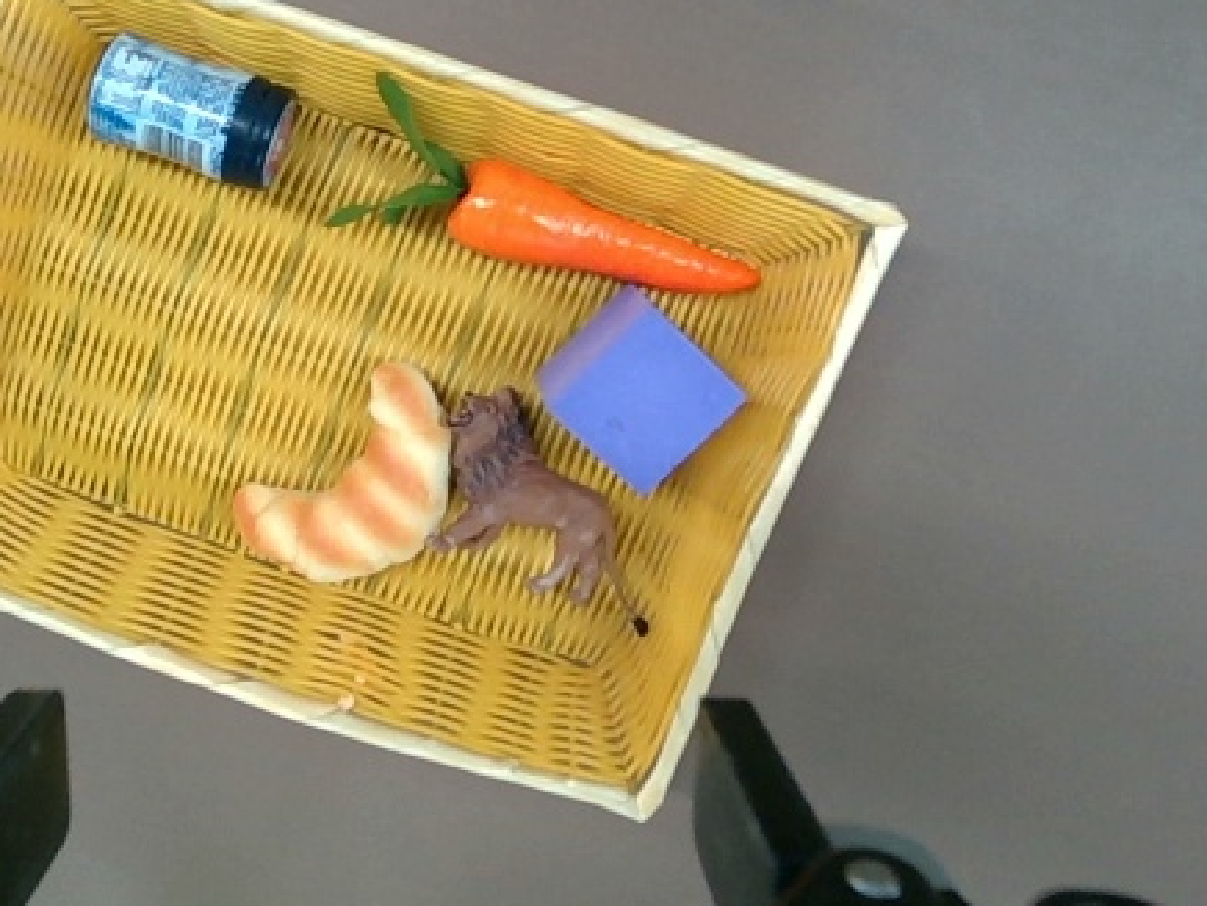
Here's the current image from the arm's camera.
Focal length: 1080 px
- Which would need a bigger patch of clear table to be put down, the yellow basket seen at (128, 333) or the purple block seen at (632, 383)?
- the yellow basket
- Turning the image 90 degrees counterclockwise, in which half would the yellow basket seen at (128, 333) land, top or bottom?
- bottom
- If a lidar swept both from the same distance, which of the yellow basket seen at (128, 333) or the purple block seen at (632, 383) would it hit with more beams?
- the yellow basket
